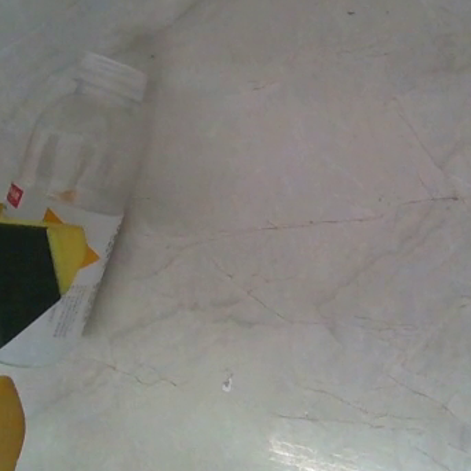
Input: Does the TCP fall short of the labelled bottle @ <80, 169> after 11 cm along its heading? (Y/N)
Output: Y
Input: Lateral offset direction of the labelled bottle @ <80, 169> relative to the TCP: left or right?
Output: Easy: left.
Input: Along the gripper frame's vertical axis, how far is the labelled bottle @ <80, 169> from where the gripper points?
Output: The gripper should go 4.8 cm down.
